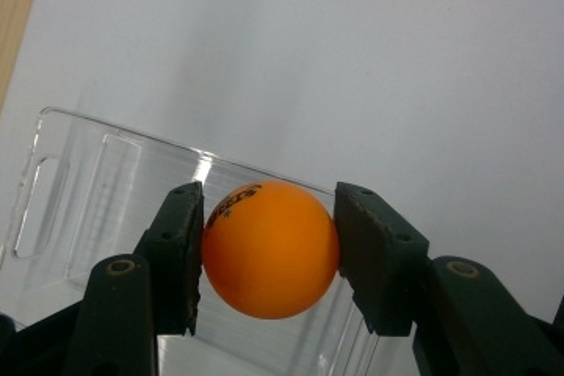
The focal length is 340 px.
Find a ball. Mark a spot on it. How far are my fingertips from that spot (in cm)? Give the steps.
Where the fingertips would meet: at (268, 210), depth ~ 11.4 cm
Ball: at (271, 249), depth ~ 7.6 cm
Forward = object depth - fingertip depth = 7.6 - 11.4 = -3.8 cm
Right of the fingertips ~ -0.2 cm
Down from the fingertips ~ 0.6 cm
Straight-line distance = sqrt(forward**2 + right**2 + down**2) = sqrt((-3.8)**2 + (-0.2)**2 + 0.6**2) = 3.9 cm
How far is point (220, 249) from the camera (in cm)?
8.1
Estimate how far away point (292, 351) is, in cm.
27.6
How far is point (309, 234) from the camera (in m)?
0.079
